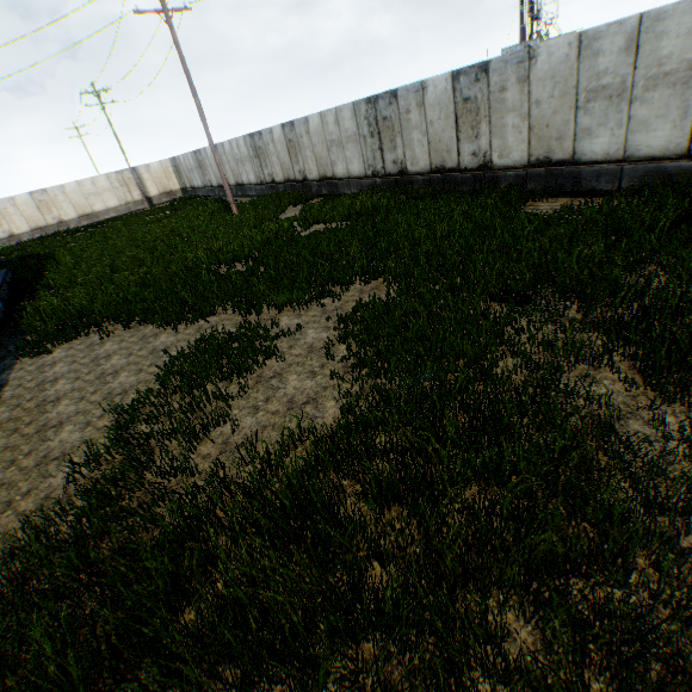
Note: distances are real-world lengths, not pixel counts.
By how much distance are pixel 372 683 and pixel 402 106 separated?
15.4 metres

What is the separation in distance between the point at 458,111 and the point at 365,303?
8.77 meters

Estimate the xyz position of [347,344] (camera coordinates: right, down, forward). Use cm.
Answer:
(3, -4, 602)

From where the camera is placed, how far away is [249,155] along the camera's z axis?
77.7ft

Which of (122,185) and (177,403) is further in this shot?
(122,185)

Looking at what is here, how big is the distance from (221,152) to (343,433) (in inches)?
1112

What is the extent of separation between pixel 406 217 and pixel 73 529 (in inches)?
415

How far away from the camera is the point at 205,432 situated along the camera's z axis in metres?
5.04

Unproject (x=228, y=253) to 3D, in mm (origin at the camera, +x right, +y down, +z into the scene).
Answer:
(-3859, -3061, 12395)

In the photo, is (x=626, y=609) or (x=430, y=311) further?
(x=430, y=311)

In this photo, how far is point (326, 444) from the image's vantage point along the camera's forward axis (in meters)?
4.21

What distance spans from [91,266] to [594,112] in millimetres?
18082

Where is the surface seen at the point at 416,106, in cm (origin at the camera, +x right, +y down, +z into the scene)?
(246, -831, 1292)

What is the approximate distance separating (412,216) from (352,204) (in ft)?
15.2

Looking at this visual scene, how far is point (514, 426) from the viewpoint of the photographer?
367 cm

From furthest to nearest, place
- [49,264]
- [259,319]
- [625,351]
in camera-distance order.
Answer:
[49,264] > [259,319] > [625,351]

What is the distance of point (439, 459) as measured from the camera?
352 cm

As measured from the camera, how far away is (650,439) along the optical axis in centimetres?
366

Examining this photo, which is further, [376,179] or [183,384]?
[376,179]

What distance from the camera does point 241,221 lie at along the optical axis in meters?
17.1

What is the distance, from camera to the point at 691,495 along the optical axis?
9.84 ft

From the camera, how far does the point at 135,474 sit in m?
4.50

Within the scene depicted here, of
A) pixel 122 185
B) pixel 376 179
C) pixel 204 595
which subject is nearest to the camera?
pixel 204 595
